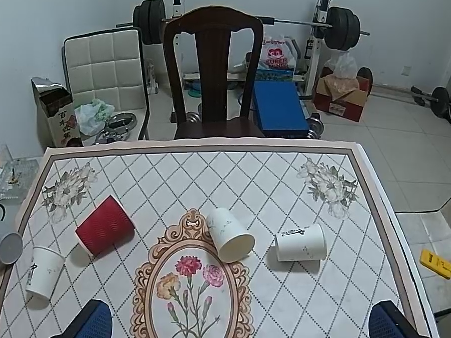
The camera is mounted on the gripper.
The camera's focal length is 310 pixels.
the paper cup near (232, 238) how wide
Approximately 6 centimetres
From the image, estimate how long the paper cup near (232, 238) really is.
Approximately 10 centimetres
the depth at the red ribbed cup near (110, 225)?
Approximately 55 centimetres
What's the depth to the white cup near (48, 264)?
Approximately 50 centimetres
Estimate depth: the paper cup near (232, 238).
Approximately 54 centimetres
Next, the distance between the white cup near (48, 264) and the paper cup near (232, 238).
Approximately 35 centimetres
